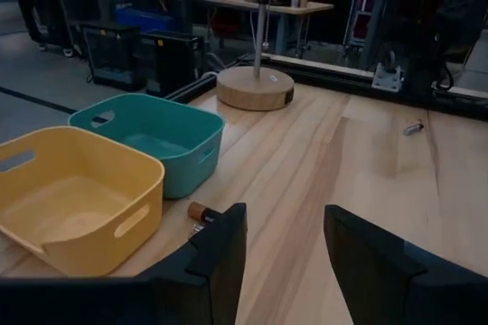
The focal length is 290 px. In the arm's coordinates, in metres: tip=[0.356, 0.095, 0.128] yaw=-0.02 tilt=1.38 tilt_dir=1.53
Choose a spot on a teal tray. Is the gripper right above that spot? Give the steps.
Teal tray: pixel (151, 140)
Spot straight below the gripper: below the image
Offset right in the image ≈ -0.142 m
Offset up in the image ≈ 0.262 m
Image right, in the arm's axes = (cos(yaw), sin(yaw)) = (cos(-0.02), sin(-0.02)) = (1.000, -0.020)
Image up, in the arm's axes = (-sin(yaw), cos(yaw)) = (0.020, 1.000)
Move = offset right × image right + offset up × image up = -0.142 × (1.000, -0.020) + 0.262 × (0.020, 1.000) = (-0.137, 0.265) m
Target = tip + move = (0.356, 0.095) + (-0.137, 0.265) = (0.219, 0.360) m
Length of the move = √((-0.137)² + 0.265²) = 0.298 m
Lined up (within 0.02 m)? 0.298 ≥ 0.02, so no
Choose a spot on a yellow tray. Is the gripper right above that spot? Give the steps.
Yellow tray: pixel (61, 195)
Spot straight below the gripper: below the image
Offset right in the image ≈ -0.199 m
Offset up in the image ≈ 0.151 m
Image right, in the arm's axes = (cos(yaw), sin(yaw)) = (cos(-0.02), sin(-0.02)) = (1.000, -0.020)
Image up, in the arm's axes = (-sin(yaw), cos(yaw)) = (0.020, 1.000)
Move = offset right × image right + offset up × image up = -0.199 × (1.000, -0.020) + 0.151 × (0.020, 1.000) = (-0.196, 0.155) m
Target = tip + move = (0.356, 0.095) + (-0.196, 0.155) = (0.160, 0.250) m
Length of the move = √((-0.196)² + 0.155²) = 0.250 m
Lined up (within 0.02 m)? 0.250 ≥ 0.02, so no
